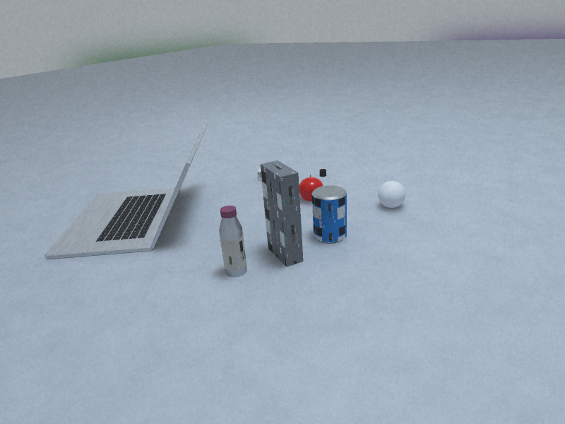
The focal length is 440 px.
How far into the scene is the can seen at x=329, y=214, counting from the camera? A rough figure will do.
Answer:
93 centimetres from the camera.
Is the gap between the camera and point x=211, y=245 smaller than 220 centimetres? Answer yes or no.
Answer:
yes
For this photo, is the box seen at x=282, y=212 or point x=143, y=226 closer to the camera?
Answer:
The box seen at x=282, y=212 is nearer the lens.
Of the laptop seen at x=121, y=221 and point x=556, y=419, which sits deeper in the scene?
Answer:
The farther one is the laptop seen at x=121, y=221.
please estimate depth for the ball seen at x=391, y=194
A rough figure will do.
Answer:
Looks like 106 centimetres.
i need the depth for point x=464, y=412
A rough figure will do.
Answer:
That's 55 centimetres.
